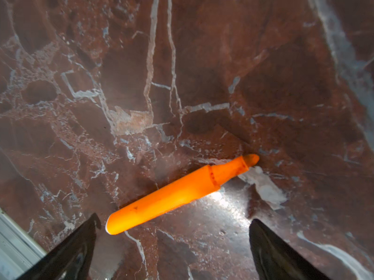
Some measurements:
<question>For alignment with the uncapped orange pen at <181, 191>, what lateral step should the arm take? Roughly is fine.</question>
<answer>7 mm right.</answer>
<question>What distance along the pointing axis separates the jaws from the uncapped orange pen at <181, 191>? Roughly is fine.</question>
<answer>14 mm.</answer>
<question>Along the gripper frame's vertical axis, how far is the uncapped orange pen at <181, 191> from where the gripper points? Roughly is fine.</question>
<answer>15 mm up.</answer>
